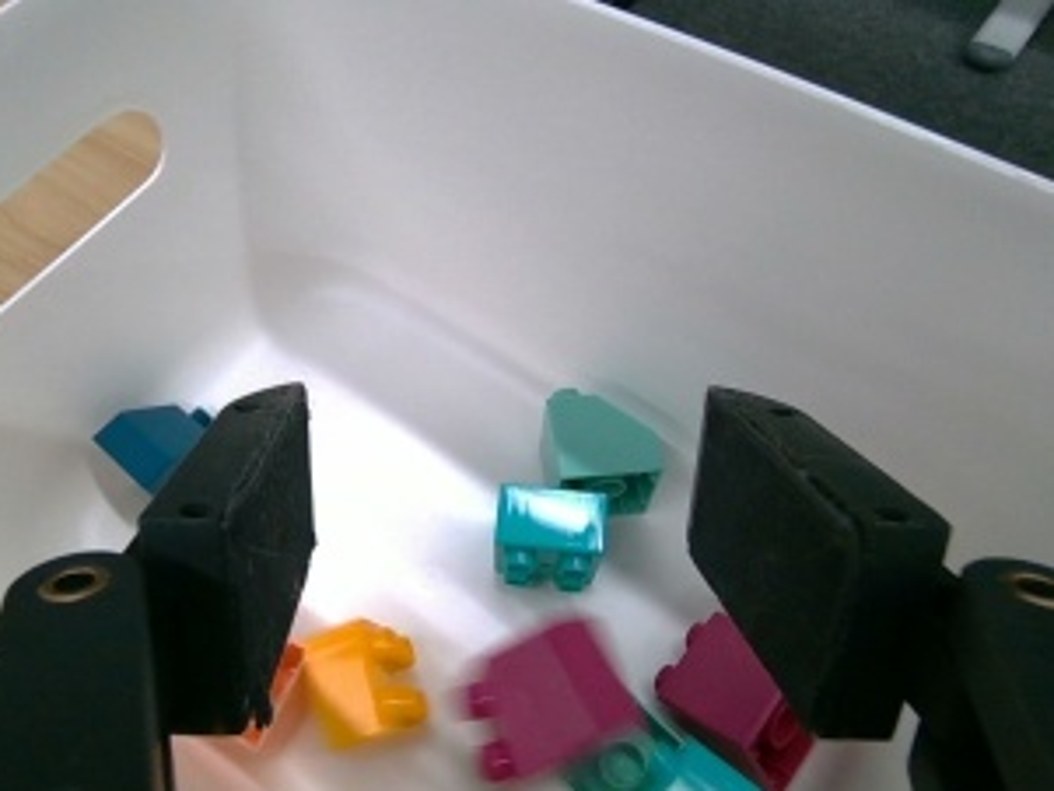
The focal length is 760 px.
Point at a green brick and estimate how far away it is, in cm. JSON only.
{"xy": [600, 453], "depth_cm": 22.8}
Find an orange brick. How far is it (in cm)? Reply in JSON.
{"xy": [369, 684], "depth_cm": 20.7}
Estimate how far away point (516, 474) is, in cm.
26.1
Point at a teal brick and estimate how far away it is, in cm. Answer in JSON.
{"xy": [548, 533], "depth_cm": 22.0}
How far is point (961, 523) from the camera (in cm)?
17.6
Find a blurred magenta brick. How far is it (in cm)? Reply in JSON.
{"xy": [548, 694], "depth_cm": 19.6}
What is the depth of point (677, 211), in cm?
17.8
